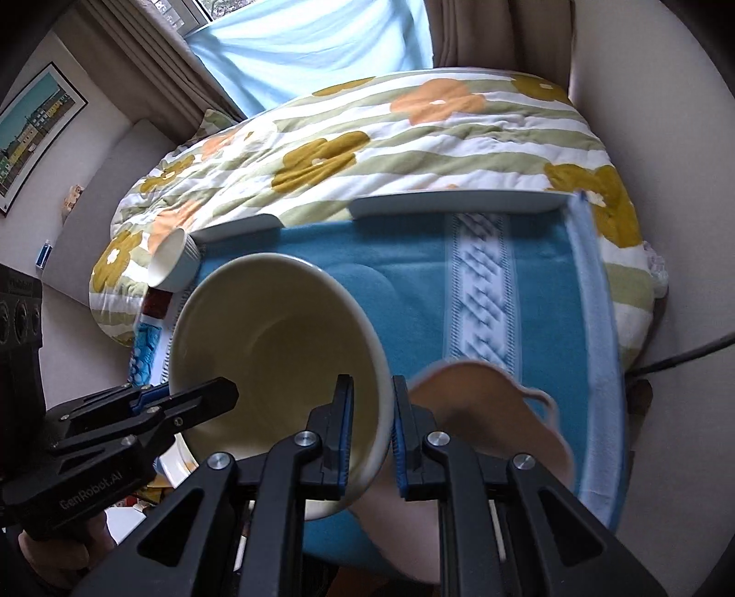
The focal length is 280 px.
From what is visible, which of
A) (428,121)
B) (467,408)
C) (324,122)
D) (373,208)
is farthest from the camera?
(324,122)

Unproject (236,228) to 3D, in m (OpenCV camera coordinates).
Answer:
(-0.205, -0.132, 0.390)

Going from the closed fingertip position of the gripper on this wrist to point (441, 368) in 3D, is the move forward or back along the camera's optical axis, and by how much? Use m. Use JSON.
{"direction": "forward", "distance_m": 0.058}

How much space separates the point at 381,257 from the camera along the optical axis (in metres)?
0.314

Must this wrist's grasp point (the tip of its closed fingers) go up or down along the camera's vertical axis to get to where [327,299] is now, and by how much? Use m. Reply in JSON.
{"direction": "up", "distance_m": 0.042}

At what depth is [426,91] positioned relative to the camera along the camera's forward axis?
2.277ft

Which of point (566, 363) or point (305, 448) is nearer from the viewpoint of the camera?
point (305, 448)

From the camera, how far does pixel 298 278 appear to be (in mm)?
116

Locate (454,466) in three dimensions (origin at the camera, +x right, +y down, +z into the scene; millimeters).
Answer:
(22, 40, 64)

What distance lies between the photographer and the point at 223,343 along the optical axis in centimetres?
13.8

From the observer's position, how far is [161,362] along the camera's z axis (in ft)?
1.212

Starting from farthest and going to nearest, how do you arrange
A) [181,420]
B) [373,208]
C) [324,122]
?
1. [324,122]
2. [373,208]
3. [181,420]

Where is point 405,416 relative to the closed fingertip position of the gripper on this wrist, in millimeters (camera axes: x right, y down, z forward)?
(11, -4, -43)

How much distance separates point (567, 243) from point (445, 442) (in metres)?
0.277

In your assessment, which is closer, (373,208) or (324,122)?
(373,208)

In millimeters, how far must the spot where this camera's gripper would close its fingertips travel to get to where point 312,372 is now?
37

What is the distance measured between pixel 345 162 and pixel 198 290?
0.677m

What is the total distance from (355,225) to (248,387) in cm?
24.7

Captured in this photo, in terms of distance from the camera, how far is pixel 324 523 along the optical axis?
0.221 m

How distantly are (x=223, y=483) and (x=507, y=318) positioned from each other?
26.1cm

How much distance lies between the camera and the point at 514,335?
240 millimetres

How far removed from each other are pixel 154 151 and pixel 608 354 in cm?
194.9

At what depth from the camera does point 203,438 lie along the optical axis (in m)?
0.119

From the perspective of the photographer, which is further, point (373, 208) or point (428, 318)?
point (373, 208)

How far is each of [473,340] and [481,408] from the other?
7.4cm

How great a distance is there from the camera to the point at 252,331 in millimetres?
144

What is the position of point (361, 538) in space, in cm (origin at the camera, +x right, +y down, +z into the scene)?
(-0.6, 21.4, 20.7)
